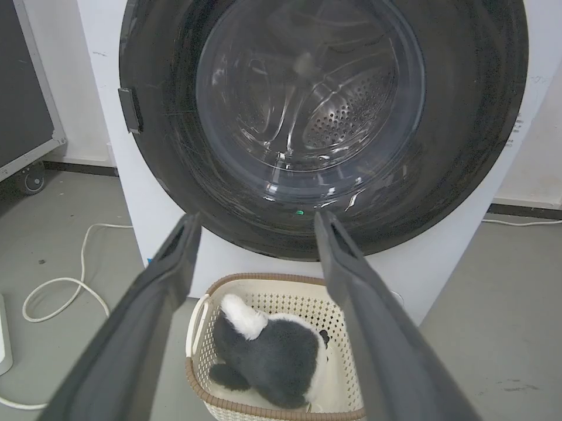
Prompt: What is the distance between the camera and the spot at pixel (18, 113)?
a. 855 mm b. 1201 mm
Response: a

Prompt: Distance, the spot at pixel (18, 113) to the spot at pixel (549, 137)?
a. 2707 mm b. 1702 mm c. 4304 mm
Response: b

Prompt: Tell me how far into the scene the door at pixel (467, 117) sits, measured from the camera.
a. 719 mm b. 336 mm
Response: b

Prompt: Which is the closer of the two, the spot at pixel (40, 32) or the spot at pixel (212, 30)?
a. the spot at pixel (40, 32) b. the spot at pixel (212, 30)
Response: b

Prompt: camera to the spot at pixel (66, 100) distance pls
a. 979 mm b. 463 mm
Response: a

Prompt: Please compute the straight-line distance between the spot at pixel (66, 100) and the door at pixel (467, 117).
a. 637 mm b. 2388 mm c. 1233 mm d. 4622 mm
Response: c

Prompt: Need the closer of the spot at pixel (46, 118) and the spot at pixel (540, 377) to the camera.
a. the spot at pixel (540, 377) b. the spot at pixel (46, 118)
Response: a

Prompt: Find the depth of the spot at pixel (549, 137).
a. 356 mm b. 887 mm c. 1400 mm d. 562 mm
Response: b

